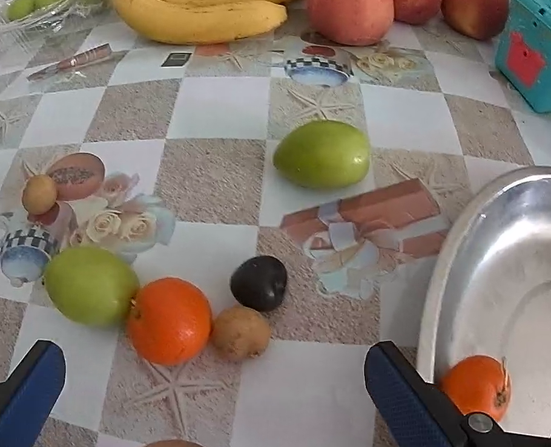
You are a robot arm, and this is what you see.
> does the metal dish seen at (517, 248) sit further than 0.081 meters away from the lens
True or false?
True
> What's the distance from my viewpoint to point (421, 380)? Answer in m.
0.09 meters
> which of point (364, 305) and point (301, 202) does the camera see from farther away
Point (301, 202)
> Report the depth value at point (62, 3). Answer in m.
0.26 meters
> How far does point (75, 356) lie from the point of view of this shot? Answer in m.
0.17 meters
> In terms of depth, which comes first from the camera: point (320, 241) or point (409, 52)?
Point (320, 241)
